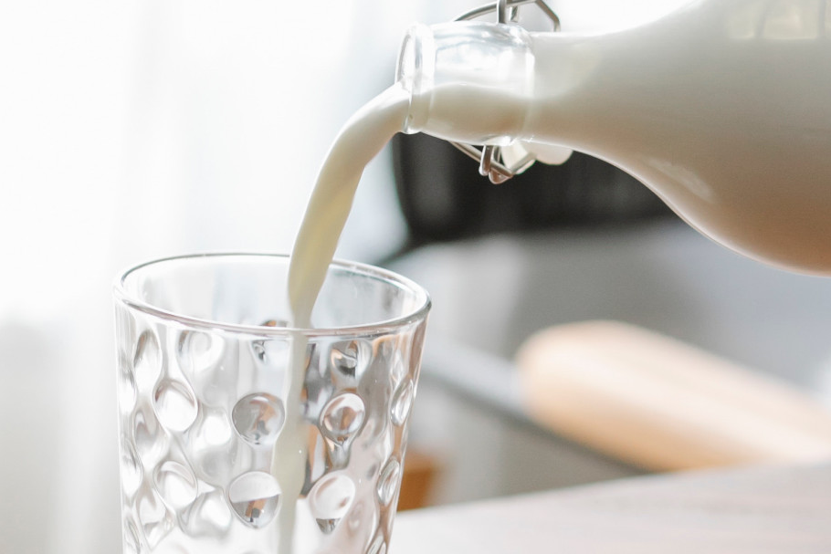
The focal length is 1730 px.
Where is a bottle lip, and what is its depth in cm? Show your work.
Location: (415, 72)
Edge pixels: (413, 132), (418, 23)
Size in pixels = √((418 − 413)² + (132 − 23)²) = 109 px
Real size ≈ 2.9 cm
Distance from the camera = focal length × real size ÷ size in pixels = 1730 × 2.9 ÷ 109 = 46.0 cm
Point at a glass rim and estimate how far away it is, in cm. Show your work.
Location: (278, 330)
Edge pixels: (113, 291), (430, 308)
Size in pixels = √((430 − 113)² + (308 − 291)²) = 317 px
Real size ≈ 7.8 cm
Distance from the camera = focal length × real size ÷ size in pixels = 1730 × 7.8 ÷ 317 = 42.6 cm
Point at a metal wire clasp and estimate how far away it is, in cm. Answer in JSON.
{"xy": [503, 15], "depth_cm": 47.5}
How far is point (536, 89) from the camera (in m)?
0.456
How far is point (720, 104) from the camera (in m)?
0.461
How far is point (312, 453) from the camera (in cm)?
42.4
